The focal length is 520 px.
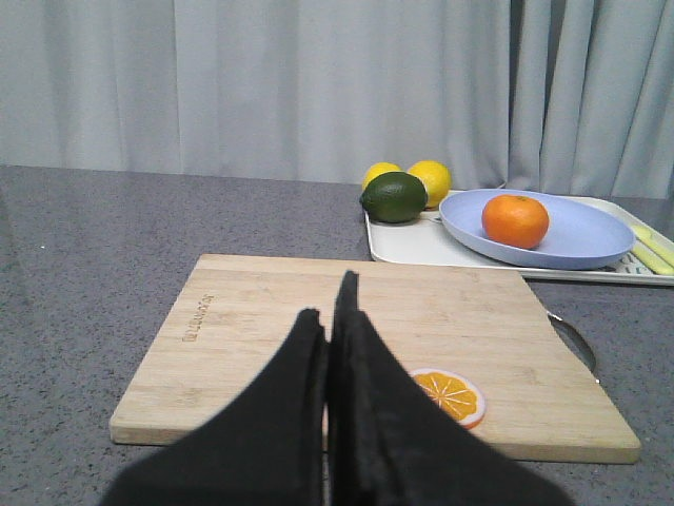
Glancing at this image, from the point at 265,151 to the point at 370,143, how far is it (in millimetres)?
168

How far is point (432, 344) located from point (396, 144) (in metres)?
0.478

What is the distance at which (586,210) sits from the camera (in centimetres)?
69.5

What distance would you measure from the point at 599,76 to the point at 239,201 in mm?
578

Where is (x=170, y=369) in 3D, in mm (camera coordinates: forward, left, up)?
(365, 118, -98)

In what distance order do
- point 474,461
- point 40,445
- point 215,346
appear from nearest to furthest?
point 474,461 < point 40,445 < point 215,346

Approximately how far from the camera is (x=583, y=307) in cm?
51.7

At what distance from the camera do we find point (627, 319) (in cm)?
49.9

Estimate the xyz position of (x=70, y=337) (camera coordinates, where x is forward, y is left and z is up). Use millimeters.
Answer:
(421, 217, -87)

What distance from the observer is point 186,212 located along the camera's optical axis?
2.272ft

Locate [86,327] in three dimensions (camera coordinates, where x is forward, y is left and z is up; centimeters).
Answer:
(43.5, 21.0, -8.2)

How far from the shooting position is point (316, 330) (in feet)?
0.358

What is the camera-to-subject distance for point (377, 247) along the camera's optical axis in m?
0.620

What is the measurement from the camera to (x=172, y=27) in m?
0.751

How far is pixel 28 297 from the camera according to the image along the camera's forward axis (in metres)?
0.473

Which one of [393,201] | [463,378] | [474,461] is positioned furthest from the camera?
[393,201]

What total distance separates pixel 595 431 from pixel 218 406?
243 millimetres

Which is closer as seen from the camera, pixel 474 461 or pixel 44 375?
pixel 474 461

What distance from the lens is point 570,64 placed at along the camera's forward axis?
2.565 feet

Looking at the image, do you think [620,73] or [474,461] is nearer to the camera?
[474,461]

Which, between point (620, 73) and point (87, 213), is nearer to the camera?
point (87, 213)

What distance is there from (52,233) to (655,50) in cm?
86.8

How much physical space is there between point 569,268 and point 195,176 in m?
0.573
